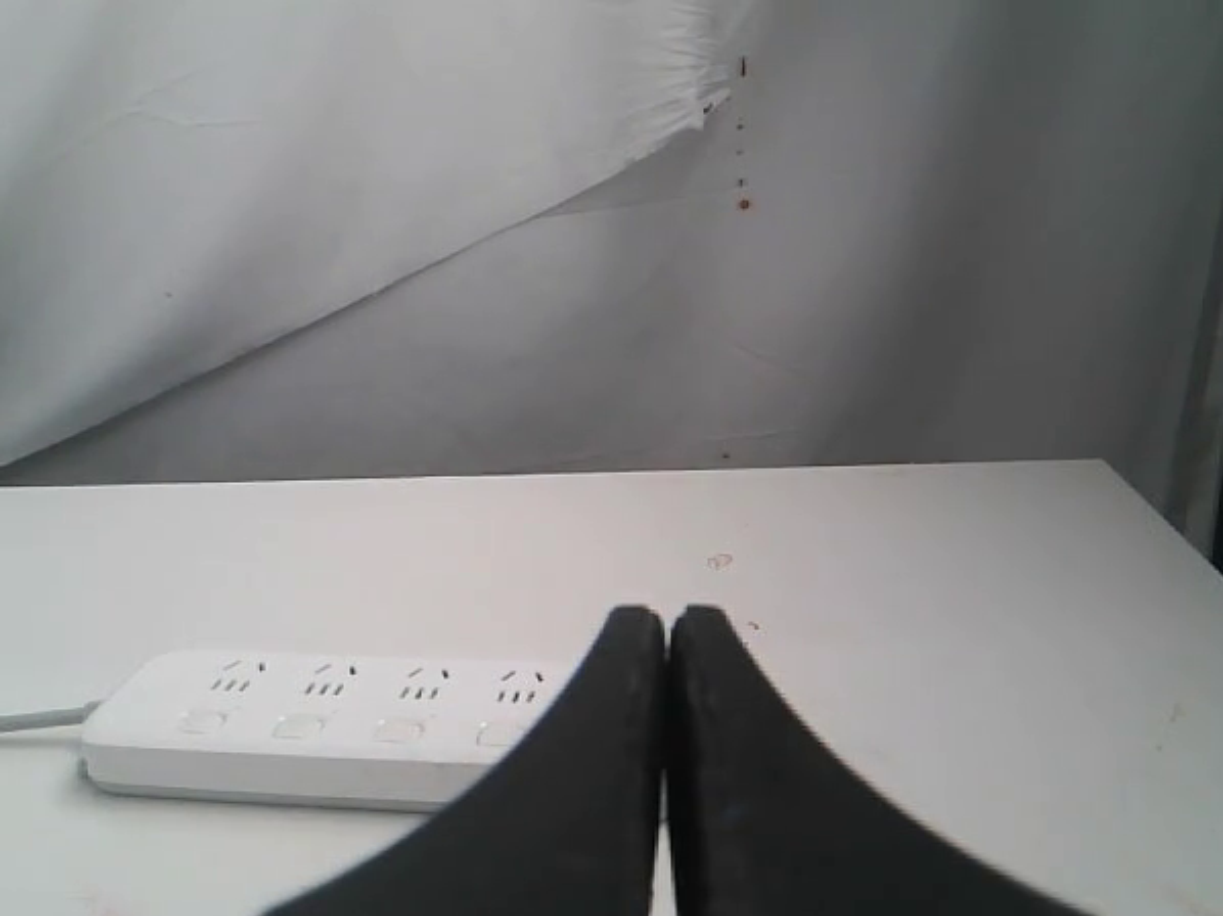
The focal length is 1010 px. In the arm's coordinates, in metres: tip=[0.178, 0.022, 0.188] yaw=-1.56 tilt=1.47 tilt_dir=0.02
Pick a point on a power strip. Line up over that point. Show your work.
Power strip: at (309, 724)
Going straight down, the gripper lands: below the picture
Offset right in the picture: about -0.146 m
Offset up in the picture: about 0.229 m
Picture right, in the arm's axes = (cos(yaw), sin(yaw)) = (cos(-1.56), sin(-1.56)) = (0.011, -1.000)
Picture up, in the arm's axes = (-sin(yaw), cos(yaw)) = (1.000, 0.011)
Move = offset right * picture right + offset up * picture up = -0.146 * (0.011, -1.000) + 0.229 * (1.000, 0.011) = (0.227, 0.149) m
New position = tip + move = (0.178, 0.022) + (0.227, 0.149) = (0.405, 0.171) m
Distance to move = sqrt(0.227^2 + 0.149^2) = 0.272 m
Lined up before moving (within 0.02 m)? 0.272 >= 0.02, so no
